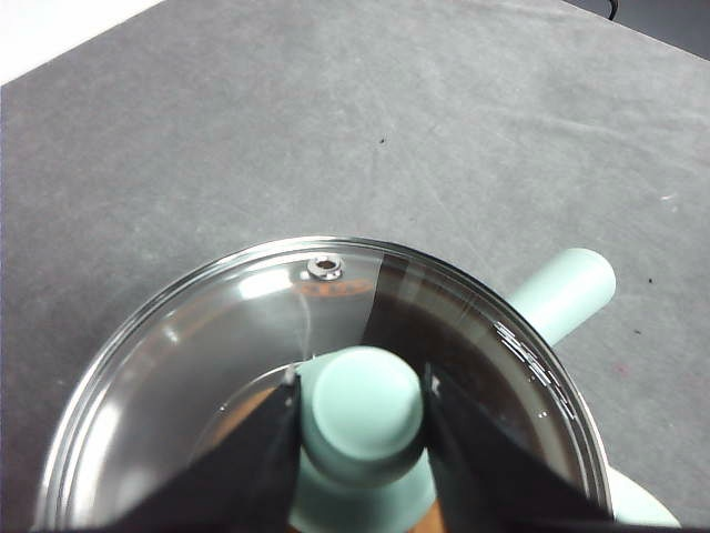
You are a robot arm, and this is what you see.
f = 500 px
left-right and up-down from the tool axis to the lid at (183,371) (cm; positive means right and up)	(-6.3, -2.4)
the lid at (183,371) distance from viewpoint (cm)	17.4
